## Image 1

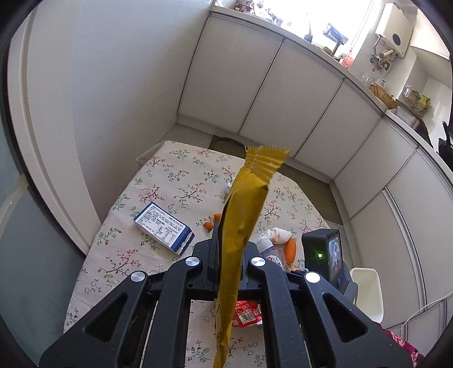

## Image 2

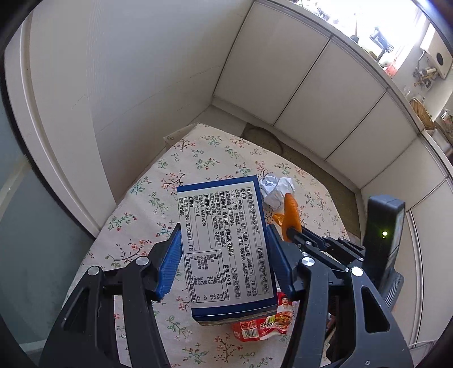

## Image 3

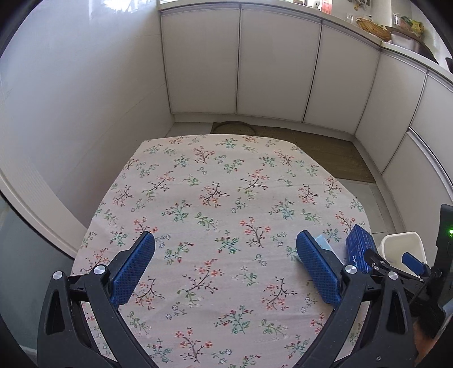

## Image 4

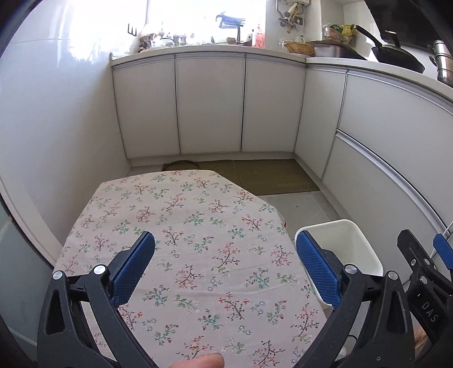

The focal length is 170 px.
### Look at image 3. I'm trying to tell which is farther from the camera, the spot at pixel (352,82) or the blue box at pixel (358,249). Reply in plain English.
Measured from the camera, the farther of the spot at pixel (352,82) and the blue box at pixel (358,249) is the spot at pixel (352,82).

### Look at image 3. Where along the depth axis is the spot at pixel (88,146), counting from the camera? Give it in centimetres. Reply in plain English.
In camera coordinates, the spot at pixel (88,146) has a depth of 39.1 cm.

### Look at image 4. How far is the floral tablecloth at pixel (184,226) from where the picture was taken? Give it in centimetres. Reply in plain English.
Seen from the camera, the floral tablecloth at pixel (184,226) lies at a depth of 41.3 cm.

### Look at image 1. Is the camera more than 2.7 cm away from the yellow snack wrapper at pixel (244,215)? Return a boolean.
True

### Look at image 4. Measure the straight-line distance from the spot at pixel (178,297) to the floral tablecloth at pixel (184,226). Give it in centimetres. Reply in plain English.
The distance separating the spot at pixel (178,297) and the floral tablecloth at pixel (184,226) is roughly 18.3 cm.

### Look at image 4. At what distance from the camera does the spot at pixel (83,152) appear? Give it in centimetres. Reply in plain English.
The spot at pixel (83,152) has a depth from the camera of 58.5 cm.

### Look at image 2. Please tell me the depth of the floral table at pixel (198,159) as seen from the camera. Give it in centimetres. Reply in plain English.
The camera is separated from the floral table at pixel (198,159) by 38.2 cm.

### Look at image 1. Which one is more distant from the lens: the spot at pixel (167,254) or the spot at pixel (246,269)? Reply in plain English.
Out of the spot at pixel (167,254) and the spot at pixel (246,269), the one further from the camera is the spot at pixel (167,254).

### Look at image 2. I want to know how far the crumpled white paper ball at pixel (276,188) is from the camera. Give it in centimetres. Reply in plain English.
The z-distance from the camera to the crumpled white paper ball at pixel (276,188) is 31.8 cm.

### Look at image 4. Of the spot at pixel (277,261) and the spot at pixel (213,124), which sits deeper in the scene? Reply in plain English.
Comparing the spot at pixel (213,124) and the spot at pixel (277,261), the more distant object is the spot at pixel (213,124).

